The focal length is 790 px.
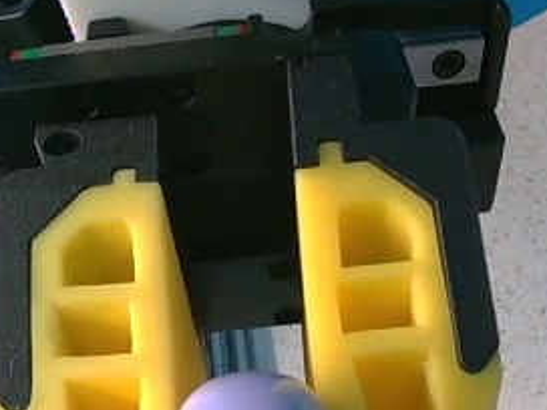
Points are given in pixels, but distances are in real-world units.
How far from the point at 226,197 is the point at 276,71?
0.026 meters

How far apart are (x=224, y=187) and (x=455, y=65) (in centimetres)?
4.7

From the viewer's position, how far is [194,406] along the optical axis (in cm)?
8.3

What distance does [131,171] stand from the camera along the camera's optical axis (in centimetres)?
12.0

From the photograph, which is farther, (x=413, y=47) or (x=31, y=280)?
(x=413, y=47)

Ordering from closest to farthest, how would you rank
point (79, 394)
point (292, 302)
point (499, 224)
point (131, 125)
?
point (79, 394), point (131, 125), point (292, 302), point (499, 224)

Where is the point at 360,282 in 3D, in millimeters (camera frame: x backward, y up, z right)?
(-110, -11, 12)

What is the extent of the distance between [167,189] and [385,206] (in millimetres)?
45

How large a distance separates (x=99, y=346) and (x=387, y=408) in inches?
1.63

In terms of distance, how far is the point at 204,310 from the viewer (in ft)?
0.518

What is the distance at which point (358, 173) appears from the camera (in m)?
0.118

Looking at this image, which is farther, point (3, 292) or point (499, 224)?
point (499, 224)

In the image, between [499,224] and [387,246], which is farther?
[499,224]

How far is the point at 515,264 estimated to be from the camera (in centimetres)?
51.4

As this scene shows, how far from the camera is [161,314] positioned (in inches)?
4.27

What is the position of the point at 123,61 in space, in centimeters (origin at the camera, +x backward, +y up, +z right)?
(-13.4, 2.4, -2.5)

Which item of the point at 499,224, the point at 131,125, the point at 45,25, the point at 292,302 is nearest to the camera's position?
the point at 131,125

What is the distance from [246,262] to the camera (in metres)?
0.152

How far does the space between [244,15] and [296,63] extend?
0.067ft

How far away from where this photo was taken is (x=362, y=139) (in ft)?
0.399

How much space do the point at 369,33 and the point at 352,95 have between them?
1.5cm

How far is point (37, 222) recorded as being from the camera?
0.380 ft

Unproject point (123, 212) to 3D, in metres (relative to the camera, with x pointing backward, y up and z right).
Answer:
(-0.116, -0.001, -0.022)
